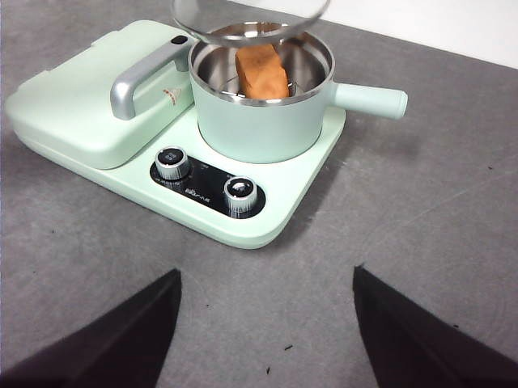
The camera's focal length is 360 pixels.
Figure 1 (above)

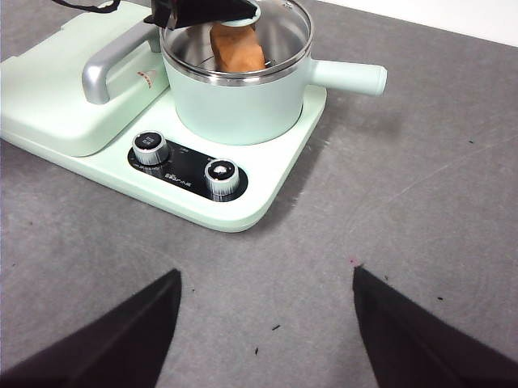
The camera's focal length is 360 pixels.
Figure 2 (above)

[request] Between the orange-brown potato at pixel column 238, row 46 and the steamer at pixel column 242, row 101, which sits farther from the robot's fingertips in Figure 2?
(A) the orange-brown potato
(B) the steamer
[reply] A
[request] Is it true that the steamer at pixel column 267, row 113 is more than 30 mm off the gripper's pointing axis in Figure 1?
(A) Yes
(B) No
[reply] B
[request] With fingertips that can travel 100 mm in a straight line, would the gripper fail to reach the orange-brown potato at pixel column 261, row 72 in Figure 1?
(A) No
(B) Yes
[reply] B
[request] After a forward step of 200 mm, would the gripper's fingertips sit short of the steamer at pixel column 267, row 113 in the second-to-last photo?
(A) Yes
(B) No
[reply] A
